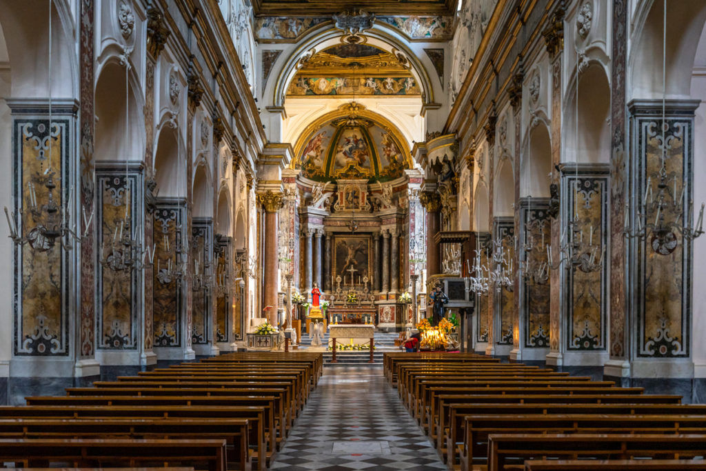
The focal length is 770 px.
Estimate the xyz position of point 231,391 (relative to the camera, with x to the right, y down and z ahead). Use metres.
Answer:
(-1.25, 1.60, 7.92)

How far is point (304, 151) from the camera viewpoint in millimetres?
37312

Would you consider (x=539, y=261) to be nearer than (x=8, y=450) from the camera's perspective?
No

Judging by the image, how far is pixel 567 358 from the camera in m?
12.2

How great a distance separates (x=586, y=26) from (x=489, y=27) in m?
7.27

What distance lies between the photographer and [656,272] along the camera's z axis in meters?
8.91

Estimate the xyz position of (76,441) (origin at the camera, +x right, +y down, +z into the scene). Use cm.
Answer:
(-160, 119, 448)

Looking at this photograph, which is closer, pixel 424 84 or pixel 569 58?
pixel 569 58

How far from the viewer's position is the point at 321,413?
1152cm

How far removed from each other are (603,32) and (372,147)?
28374 mm

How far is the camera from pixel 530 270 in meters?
14.4

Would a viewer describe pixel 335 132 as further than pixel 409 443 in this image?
Yes

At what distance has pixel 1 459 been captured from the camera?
4531 millimetres

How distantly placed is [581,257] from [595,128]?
251 centimetres

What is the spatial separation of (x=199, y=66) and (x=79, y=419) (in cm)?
1286

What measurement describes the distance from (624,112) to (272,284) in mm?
22190

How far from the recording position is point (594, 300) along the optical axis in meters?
12.2

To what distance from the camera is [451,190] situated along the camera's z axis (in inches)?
1027

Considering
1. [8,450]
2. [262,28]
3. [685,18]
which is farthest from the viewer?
[262,28]

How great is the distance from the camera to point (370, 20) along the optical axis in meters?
26.8

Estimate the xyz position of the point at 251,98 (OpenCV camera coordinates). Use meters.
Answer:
(-3.30, -4.45, 25.03)

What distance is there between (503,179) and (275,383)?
10564mm

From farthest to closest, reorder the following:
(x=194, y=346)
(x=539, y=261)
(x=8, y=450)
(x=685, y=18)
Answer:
(x=194, y=346)
(x=539, y=261)
(x=685, y=18)
(x=8, y=450)
